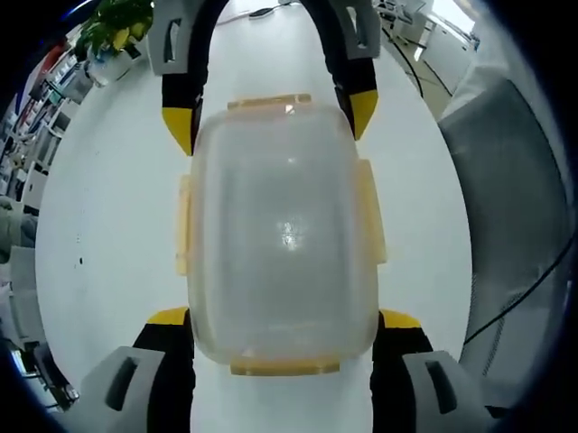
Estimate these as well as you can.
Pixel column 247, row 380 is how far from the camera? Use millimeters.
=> 143 millimeters
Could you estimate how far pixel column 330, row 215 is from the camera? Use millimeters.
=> 104 millimeters
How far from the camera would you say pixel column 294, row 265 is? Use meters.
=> 0.098 meters
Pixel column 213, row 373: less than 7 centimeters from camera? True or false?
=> False
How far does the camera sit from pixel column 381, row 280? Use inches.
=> 6.2 inches
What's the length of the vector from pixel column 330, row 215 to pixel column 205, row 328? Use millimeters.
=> 97 millimeters
